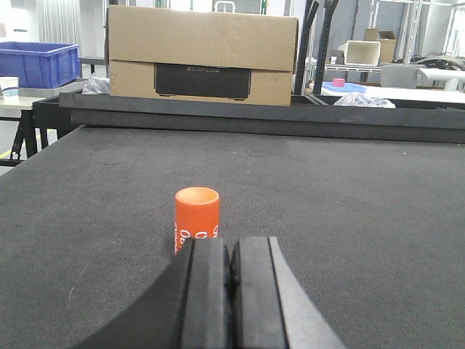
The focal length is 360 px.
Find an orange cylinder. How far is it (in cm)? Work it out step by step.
Pixel: (197, 218)
Edges: (174, 219), (219, 219)
Apparent size = 219 − 174 = 45 px
Physical size ≈ 4.7 cm
Depth = focal length × physical size / apparent size = 360 × 4.7 / 45 = 37.6 cm
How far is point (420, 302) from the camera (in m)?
0.34
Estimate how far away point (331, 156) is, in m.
0.76
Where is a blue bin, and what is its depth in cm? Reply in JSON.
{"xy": [40, 61], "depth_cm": 131.6}
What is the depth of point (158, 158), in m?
0.69
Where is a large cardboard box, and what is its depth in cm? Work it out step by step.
Pixel: (202, 55)
Edges: (106, 50), (295, 61)
Apparent size = √((295 − 106)² + (61 − 50)²) = 189 px
Physical size ≈ 45.3 cm
Depth = focal length × physical size / apparent size = 360 × 45.3 / 189 = 86.3 cm
